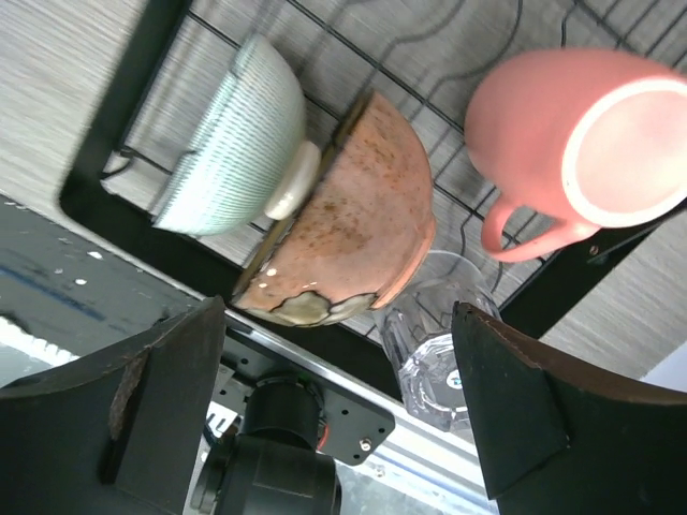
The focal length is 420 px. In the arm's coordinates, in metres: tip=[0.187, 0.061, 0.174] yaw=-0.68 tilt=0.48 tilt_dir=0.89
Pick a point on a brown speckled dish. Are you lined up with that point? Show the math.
Brown speckled dish: pixel (337, 260)
Where the gripper would land: (338, 275)
Offset right in the picture ~ -0.001 m
Offset up in the picture ~ 0.007 m
Picture right, in the arm's axes = (cos(yaw), sin(yaw)) = (cos(-0.68), sin(-0.68)) = (0.778, -0.629)
Picture up, in the arm's axes = (-sin(yaw), cos(yaw)) = (0.629, 0.778)
Move = offset right * picture right + offset up * picture up = -0.001 * (0.778, -0.629) + 0.007 * (0.629, 0.778) = (0.004, 0.006) m
Target = tip + move = (0.187, 0.061) + (0.004, 0.006) = (0.191, 0.067) m
Distance to move = sqrt(0.004**2 + 0.006**2) = 0.007 m
Lined up (within 0.02 m)? 0.007 < 0.02, so yes
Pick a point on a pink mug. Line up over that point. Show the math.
Pink mug: pixel (575, 131)
Where the gripper would land: (338, 275)
Offset right in the picture ~ 0.091 m
Offset up in the picture ~ 0.058 m
Picture right, in the arm's axes = (cos(yaw), sin(yaw)) = (cos(-0.68), sin(-0.68)) = (0.778, -0.629)
Picture up, in the arm's axes = (-sin(yaw), cos(yaw)) = (0.629, 0.778)
Move = offset right * picture right + offset up * picture up = 0.091 * (0.778, -0.629) + 0.058 * (0.629, 0.778) = (0.107, -0.012) m
Target = tip + move = (0.187, 0.061) + (0.107, -0.012) = (0.294, 0.049) m
Distance to move = sqrt(0.107**2 + (-0.012)**2) = 0.108 m
Lined up before the move (within 0.02 m)? 0.108 >= 0.02, so no
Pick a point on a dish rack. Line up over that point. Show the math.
Dish rack: pixel (423, 53)
Where the gripper would land: (338, 275)
Offset right in the picture ~ 0.050 m
Offset up in the picture ~ 0.092 m
Picture right, in the arm's axes = (cos(yaw), sin(yaw)) = (cos(-0.68), sin(-0.68)) = (0.778, -0.629)
Picture up, in the arm's axes = (-sin(yaw), cos(yaw)) = (0.629, 0.778)
Move = offset right * picture right + offset up * picture up = 0.050 * (0.778, -0.629) + 0.092 * (0.629, 0.778) = (0.097, 0.040) m
Target = tip + move = (0.187, 0.061) + (0.097, 0.040) = (0.284, 0.101) m
Distance to move = sqrt(0.097**2 + 0.040**2) = 0.105 m
Lined up before the move (within 0.02 m)? 0.105 >= 0.02, so no
